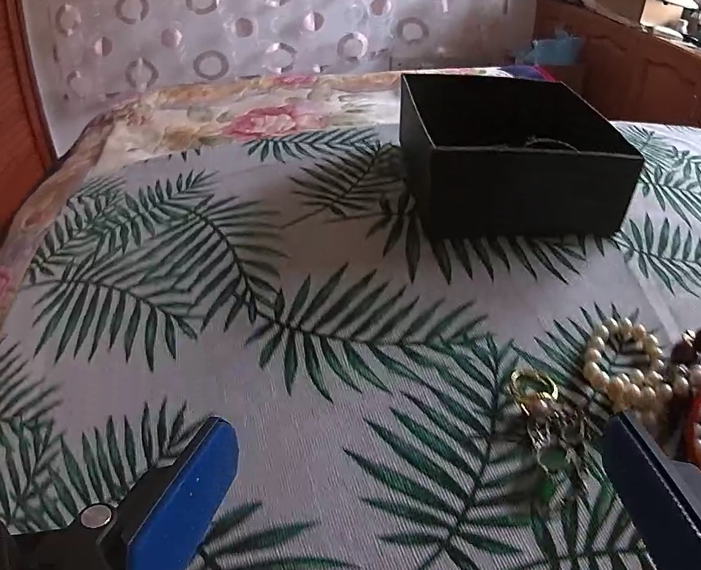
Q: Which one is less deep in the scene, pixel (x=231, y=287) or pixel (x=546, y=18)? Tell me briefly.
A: Pixel (x=231, y=287), by the look of it.
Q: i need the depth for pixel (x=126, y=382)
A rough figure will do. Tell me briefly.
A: Close to 188 millimetres.
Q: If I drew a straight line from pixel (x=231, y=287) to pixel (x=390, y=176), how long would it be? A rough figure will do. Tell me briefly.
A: Just about 137 millimetres.
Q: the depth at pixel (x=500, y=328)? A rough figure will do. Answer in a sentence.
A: It's 200 millimetres away.
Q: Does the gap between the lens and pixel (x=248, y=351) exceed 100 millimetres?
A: yes
